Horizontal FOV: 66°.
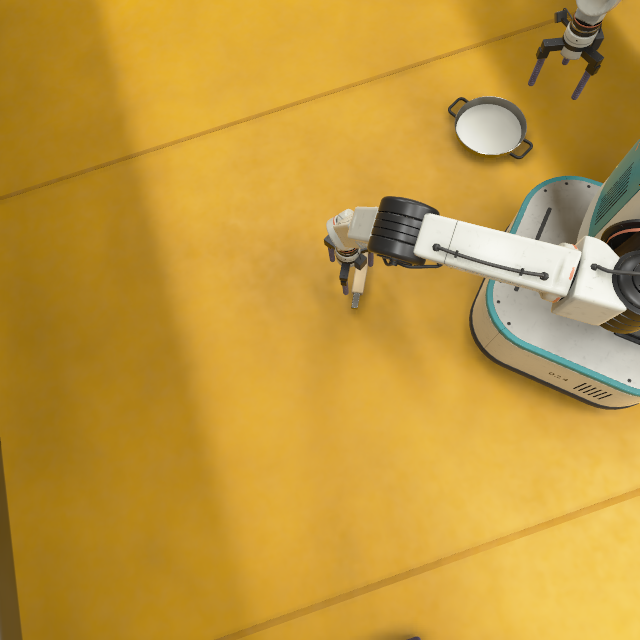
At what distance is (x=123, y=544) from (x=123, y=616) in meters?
0.170

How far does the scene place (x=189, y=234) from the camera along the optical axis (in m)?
1.588

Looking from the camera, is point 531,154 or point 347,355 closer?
point 347,355

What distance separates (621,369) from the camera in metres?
1.105

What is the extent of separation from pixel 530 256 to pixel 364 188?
92.0 cm

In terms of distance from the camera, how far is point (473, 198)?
5.101 feet

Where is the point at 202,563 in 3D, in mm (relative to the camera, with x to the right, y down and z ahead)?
(-307, 636, 1283)

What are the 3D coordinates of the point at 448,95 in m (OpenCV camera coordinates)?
(0.440, -0.769, 1.683)

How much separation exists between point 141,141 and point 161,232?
37.5cm

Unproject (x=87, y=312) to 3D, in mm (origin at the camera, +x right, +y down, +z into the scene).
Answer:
(-724, -23, 1529)

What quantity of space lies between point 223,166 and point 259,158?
12.5 cm

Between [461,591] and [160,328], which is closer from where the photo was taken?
[461,591]

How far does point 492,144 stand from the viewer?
63.19 inches

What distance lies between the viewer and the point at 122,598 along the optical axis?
127.1 centimetres

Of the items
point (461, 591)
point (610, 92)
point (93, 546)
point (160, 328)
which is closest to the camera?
point (461, 591)

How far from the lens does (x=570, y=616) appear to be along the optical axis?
1.187 metres

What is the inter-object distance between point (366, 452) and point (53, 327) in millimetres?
1027

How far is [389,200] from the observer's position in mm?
811

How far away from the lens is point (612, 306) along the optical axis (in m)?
0.721

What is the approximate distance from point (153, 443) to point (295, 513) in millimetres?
446

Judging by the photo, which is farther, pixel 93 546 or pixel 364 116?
pixel 364 116

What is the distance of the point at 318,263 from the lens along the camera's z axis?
152.4 centimetres

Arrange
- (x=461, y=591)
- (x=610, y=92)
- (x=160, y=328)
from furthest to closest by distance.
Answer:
(x=610, y=92) > (x=160, y=328) > (x=461, y=591)
